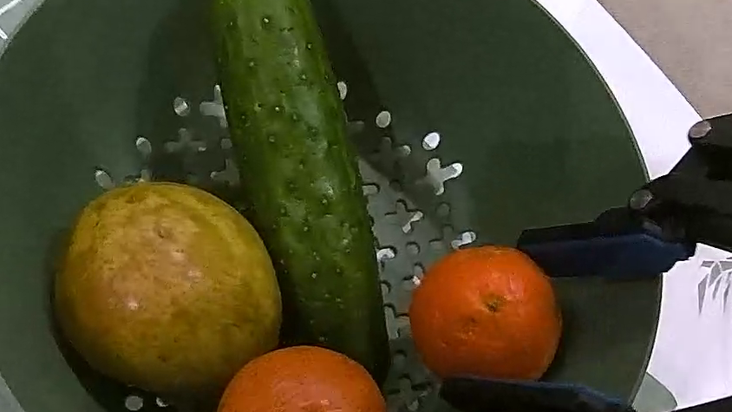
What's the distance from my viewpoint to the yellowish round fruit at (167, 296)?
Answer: 16.2 centimeters
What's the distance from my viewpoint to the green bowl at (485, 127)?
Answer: 22.7 centimeters
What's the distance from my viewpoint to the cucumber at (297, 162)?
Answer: 19.0 centimeters
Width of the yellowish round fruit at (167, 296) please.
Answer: 6.4 centimeters
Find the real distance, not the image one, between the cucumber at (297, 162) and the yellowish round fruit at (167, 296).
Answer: 5.8 centimeters
